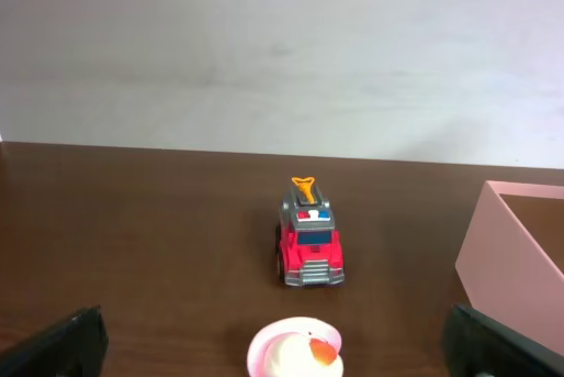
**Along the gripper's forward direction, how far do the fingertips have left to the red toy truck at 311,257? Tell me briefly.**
20.5 centimeters ahead.

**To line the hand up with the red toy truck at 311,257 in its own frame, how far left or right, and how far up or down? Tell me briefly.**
It's 3.3 centimeters to the right and 12.4 centimeters down.

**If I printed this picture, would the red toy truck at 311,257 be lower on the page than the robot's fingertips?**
No.

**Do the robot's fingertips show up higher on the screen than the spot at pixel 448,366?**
Yes.

